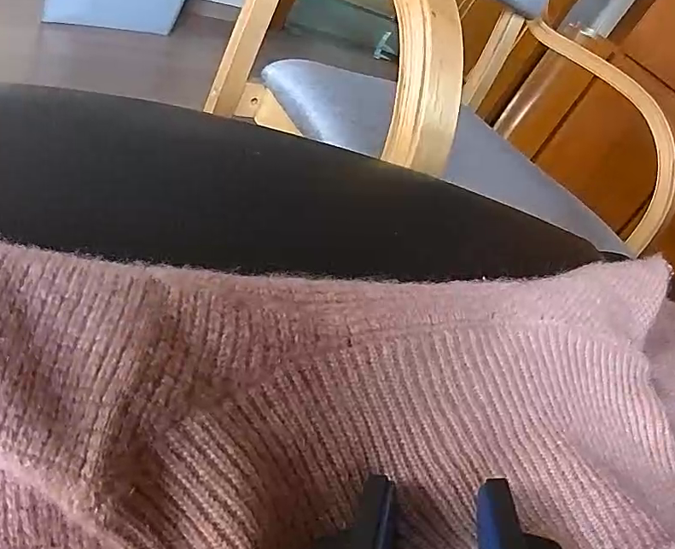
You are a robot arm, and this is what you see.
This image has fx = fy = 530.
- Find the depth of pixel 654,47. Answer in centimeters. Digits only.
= 115.1
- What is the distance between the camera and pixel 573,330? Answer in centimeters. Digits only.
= 17.9
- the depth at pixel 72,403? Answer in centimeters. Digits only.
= 10.0
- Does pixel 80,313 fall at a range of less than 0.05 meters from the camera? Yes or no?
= no
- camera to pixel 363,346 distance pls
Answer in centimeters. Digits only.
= 14.7
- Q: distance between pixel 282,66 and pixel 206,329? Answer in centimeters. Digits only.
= 59.1
